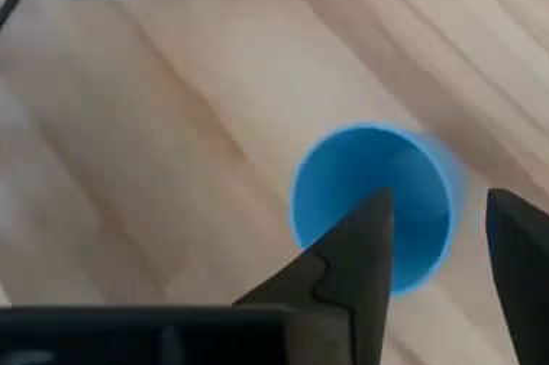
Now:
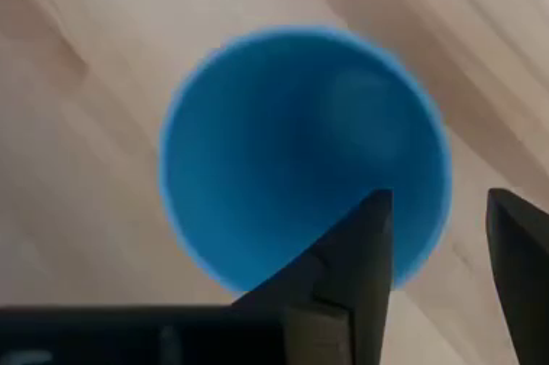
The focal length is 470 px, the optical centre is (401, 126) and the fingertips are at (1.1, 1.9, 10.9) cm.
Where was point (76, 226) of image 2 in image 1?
[236, 263]
